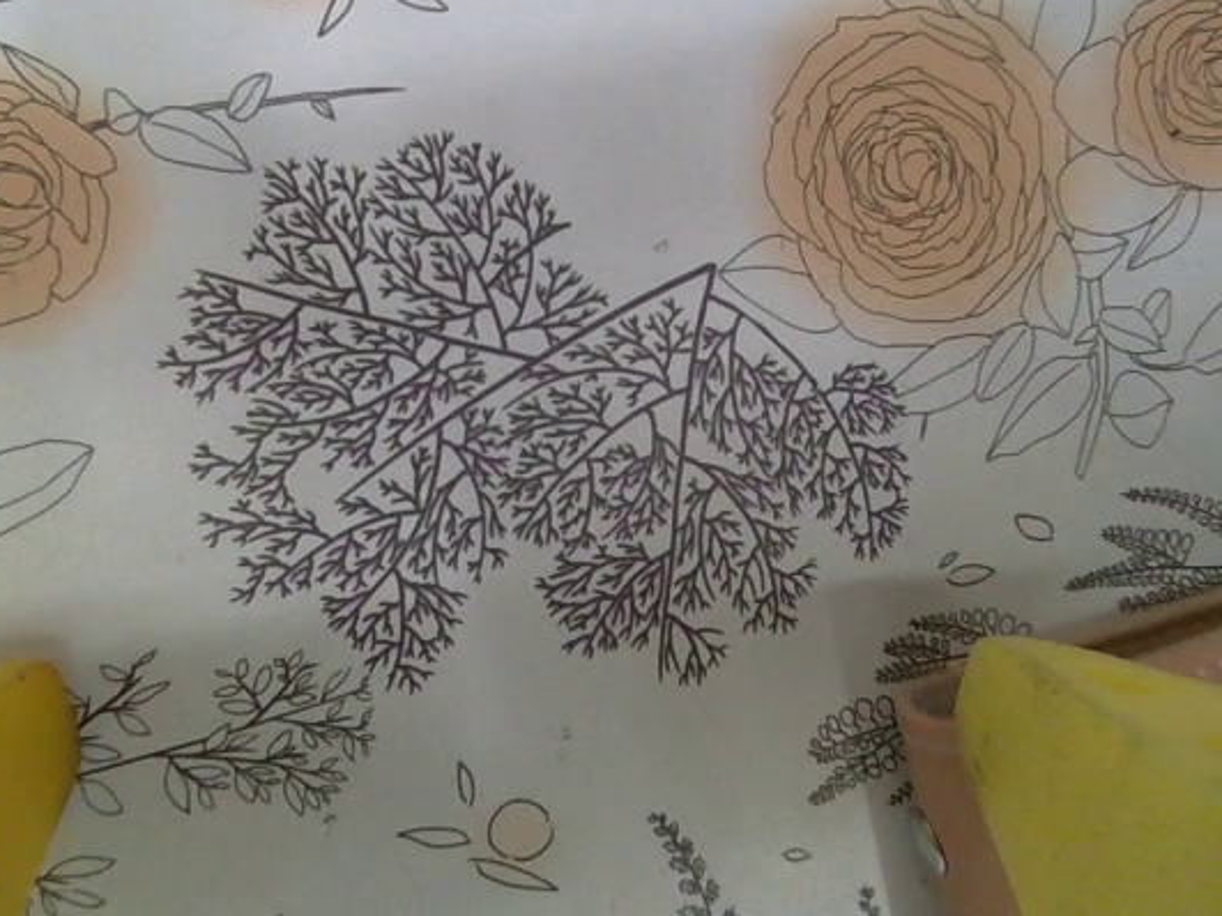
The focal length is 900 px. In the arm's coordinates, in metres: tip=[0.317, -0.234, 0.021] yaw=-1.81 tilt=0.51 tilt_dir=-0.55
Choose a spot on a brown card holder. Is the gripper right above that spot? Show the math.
Brown card holder: at (1172, 638)
Where the gripper would land: (499, 672)
Error right in the image ≈ 0.086 m
Error up in the image ≈ -0.001 m
Image right, in the arm's axes = (cos(yaw), sin(yaw)) = (cos(-1.81), sin(-1.81)) = (-0.237, -0.972)
Image up, in the arm's axes = (-sin(yaw), cos(yaw)) = (0.972, -0.237)
Move = error right × image right + error up × image up = 0.086 × (-0.237, -0.972) + (-0.001) × (0.972, -0.237) = (-0.021, -0.083) m
Goal = tip + move = (0.317, -0.234) + (-0.021, -0.083) = (0.296, -0.317) m
Distance to move = √((-0.021)² + (-0.083)²) = 0.086 m
Lined up (within 0.02 m)? 0.086 ≥ 0.02, so no
